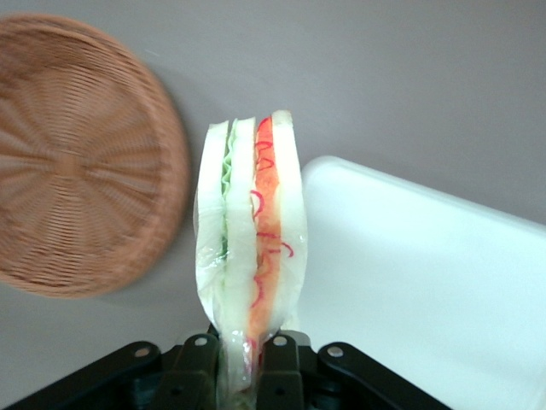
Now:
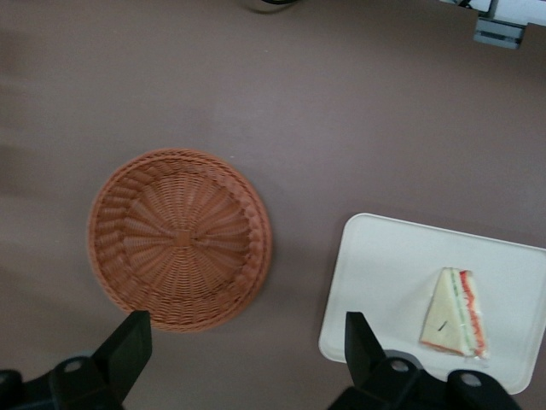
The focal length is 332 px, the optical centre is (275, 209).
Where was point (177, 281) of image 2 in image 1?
[58, 225]
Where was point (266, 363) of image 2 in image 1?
hidden
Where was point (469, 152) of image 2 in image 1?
[508, 86]
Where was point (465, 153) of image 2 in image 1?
[501, 87]
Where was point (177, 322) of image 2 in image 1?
[44, 282]
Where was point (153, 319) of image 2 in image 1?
[10, 274]
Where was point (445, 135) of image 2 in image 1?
[475, 55]
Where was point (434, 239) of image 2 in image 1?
[433, 211]
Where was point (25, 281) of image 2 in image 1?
out of view
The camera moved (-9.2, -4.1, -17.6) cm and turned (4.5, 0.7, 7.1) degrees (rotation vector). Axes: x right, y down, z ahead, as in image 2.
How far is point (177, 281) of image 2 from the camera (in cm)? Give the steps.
Match in image 1: (58, 225)
Lens distortion: small
With the camera's turn undone = (58, 225) rotated by (-4.5, -0.7, -7.1) degrees = (55, 279)
Disparity in x = 55 - 177 = -122 px
Pixels from centre = 55 - 275 = -220 px
Depth = (focal length × move right - pixels from centre × move ahead) / disparity = (332 × (-9.2) - (-220) × (-17.6)) / (-122) = (-3054.4 - 3872) / (-122) = -6926.4 / (-122) = 56.8 cm
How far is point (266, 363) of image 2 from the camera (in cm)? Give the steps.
Match in image 1: hidden, so can't triangulate
Depth by eye ≈ 58.8 cm
